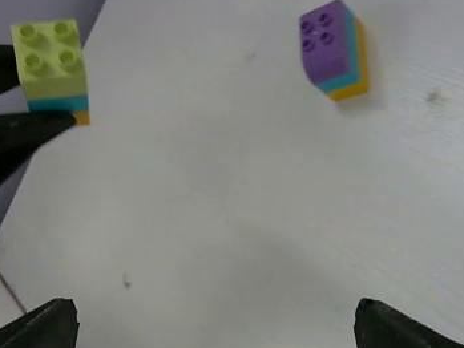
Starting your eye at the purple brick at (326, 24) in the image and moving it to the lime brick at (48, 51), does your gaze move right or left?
Left.
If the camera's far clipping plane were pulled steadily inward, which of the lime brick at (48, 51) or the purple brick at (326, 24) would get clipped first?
The purple brick.
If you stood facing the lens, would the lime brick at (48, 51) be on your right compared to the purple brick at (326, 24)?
Yes.
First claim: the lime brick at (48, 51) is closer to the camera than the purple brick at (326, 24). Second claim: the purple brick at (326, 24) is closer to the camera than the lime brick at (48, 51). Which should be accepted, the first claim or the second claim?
The first claim.
